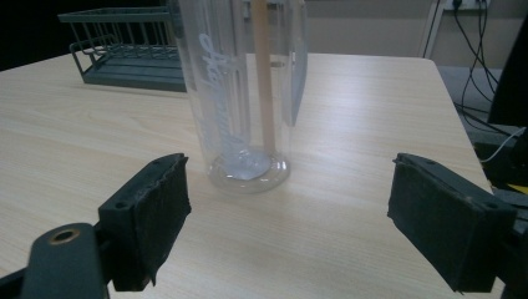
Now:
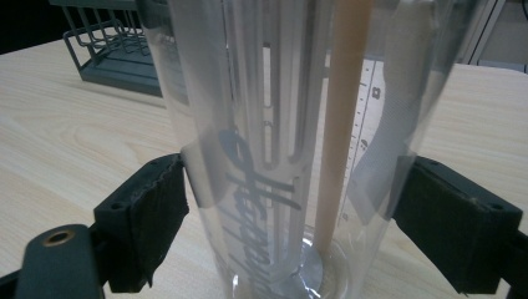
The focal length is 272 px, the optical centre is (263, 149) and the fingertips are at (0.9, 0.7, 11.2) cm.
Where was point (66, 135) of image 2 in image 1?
[81, 116]
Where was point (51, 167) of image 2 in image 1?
[75, 134]
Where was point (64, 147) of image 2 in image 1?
[81, 122]
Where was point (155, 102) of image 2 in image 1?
[149, 93]
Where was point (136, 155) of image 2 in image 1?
[140, 122]
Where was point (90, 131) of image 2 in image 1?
[100, 112]
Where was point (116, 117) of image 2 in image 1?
[119, 103]
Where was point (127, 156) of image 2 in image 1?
[133, 124]
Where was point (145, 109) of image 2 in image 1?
[141, 97]
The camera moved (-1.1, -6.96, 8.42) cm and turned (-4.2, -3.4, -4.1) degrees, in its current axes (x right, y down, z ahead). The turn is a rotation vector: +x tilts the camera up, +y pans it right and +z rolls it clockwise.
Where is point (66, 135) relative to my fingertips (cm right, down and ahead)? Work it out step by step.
In image 1: (81, 116)
Lens distortion: small
Without the rotation = (81, 116) rotated by (4.2, 3.4, 4.1) degrees = (105, 85)
Parallax in y = 85 − 135 = -50 px
Pixels from centre = 85 − 149 = -64 px
Depth = (focal length × move down − pixels from centre × move ahead) / parallax = (272 × (-6.96) − (-64) × 8.42) / (-50) = (-1893.12 − (-538.88)) / (-50) = -1354.24 / (-50) = 27.1 cm
Right of the camera ≈ -19.9 cm
Down from the camera ≈ -1.4 cm
Offset = (right, down, depth) − fingertips = (-19.9, -1.4, 27.1) − (0.9, 0.7, 11.2) = (-20.8, -2.1, 15.9) cm
Between the fingers? no
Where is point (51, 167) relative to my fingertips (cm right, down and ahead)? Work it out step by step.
In image 1: (75, 134)
Lens distortion: small
Without the rotation = (75, 134) rotated by (4.2, 3.4, 4.1) degrees = (99, 102)
Parallax in y = 102 − 167 = -65 px
Pixels from centre = 102 − 149 = -47 px
Depth = (focal length × move down − pixels from centre × move ahead) / parallax = (272 × (-6.96) − (-47) × 8.42) / (-65) = (-1893.12 − (-395.74)) / (-65) = -1497.38 / (-65) = 23.0 cm
Right of the camera ≈ -18.2 cm
Down from the camera ≈ 1.6 cm
Offset = (right, down, depth) − fingertips = (-18.2, 1.6, 23.0) − (0.9, 0.7, 11.2) = (-19.1, 0.9, 11.8) cm
Between the fingers? no
